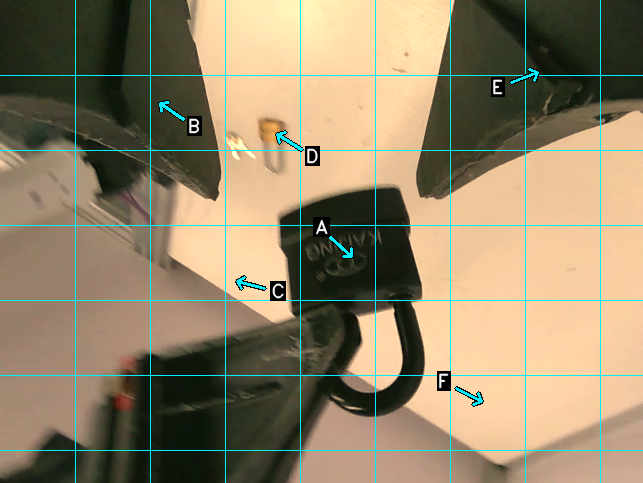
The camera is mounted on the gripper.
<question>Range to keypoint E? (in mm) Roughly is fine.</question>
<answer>71 mm.</answer>
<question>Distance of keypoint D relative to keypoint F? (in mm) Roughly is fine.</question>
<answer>505 mm.</answer>
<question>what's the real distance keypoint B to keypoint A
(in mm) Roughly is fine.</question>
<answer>90 mm.</answer>
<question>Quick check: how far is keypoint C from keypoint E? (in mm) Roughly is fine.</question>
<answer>660 mm.</answer>
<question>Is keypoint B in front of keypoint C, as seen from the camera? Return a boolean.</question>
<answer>True</answer>
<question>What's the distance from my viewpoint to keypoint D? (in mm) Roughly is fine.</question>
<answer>487 mm.</answer>
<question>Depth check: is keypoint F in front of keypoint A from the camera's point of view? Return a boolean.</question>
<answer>False</answer>
